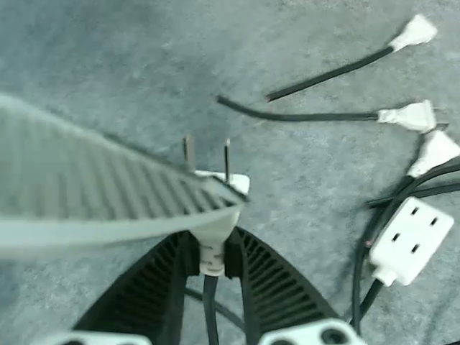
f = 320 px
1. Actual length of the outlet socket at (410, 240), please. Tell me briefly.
It's 5.7 centimeters long.
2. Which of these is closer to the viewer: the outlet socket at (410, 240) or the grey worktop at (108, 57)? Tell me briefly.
The outlet socket, it seems.
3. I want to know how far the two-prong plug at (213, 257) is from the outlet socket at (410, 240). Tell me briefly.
Roughly 13.9 centimeters.
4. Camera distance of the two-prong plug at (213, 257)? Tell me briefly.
It's about 12.0 centimeters away.
